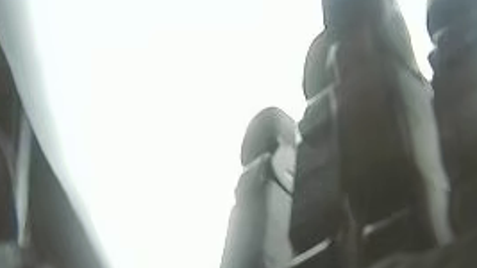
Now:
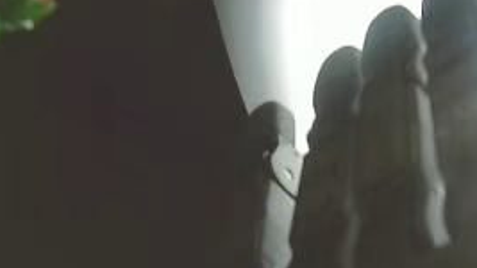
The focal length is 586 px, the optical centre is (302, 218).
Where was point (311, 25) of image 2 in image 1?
out of view
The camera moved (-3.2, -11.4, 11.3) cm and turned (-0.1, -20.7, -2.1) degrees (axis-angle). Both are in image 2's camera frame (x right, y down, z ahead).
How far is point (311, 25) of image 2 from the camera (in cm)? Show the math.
In image 1: out of view, so can't triangulate
Estimated depth: about 43.0 cm
